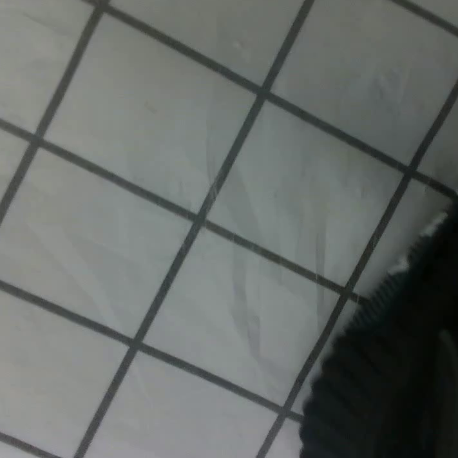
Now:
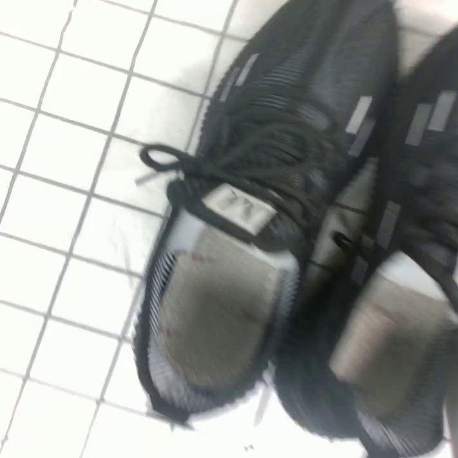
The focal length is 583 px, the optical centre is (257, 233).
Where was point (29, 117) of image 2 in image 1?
out of view
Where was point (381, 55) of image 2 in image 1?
out of view
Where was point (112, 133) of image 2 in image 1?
out of view
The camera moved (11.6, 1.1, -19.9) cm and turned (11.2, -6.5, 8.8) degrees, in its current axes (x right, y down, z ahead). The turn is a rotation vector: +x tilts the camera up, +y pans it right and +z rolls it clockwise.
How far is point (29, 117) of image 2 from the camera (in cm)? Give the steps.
Same point in image 1: out of view, so can't triangulate
Estimated depth: about 36.9 cm
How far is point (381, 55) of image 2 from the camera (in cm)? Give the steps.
Same point in image 1: out of view, so can't triangulate
Estimated depth: about 30.9 cm
